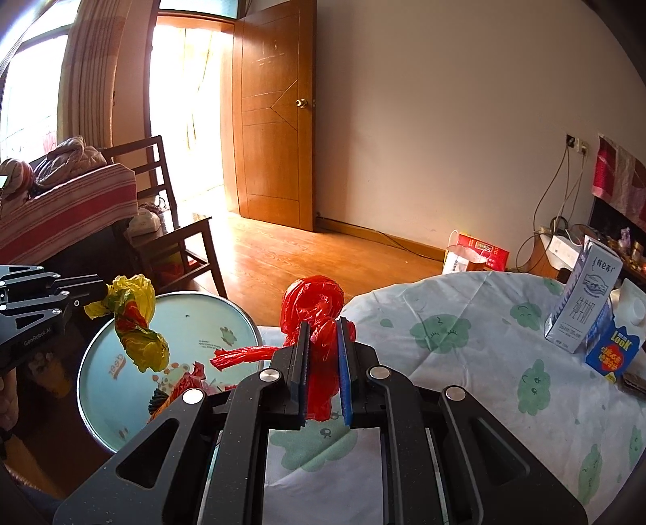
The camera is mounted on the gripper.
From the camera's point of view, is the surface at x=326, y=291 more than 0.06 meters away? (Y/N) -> Y
